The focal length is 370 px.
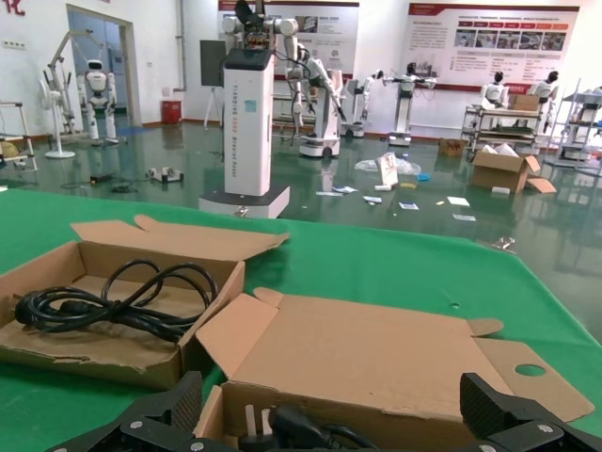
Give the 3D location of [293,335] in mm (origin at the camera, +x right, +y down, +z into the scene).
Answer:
(-10, 112, 385)

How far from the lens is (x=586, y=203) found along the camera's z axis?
393.8cm

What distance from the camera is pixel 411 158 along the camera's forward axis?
5.795 m

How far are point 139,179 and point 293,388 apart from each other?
4154 millimetres

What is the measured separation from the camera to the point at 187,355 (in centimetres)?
33.4

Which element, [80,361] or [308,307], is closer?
[80,361]

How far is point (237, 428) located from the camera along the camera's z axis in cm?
29.2

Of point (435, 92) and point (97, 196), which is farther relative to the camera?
point (435, 92)

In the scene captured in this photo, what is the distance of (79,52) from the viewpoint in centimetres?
500.3

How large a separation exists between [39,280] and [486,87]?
6894 mm

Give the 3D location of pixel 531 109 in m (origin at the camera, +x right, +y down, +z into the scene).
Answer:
(3.624, -1.876, 5.776)

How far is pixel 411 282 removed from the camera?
55.9cm

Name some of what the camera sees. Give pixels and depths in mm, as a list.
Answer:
- plug (283, 428): 256 mm

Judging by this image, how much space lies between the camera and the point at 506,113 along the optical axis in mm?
5696

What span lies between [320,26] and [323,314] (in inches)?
274.33

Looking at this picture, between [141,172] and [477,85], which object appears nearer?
[141,172]

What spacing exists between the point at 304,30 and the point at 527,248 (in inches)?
215.43

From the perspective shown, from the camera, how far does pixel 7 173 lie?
3.952 meters
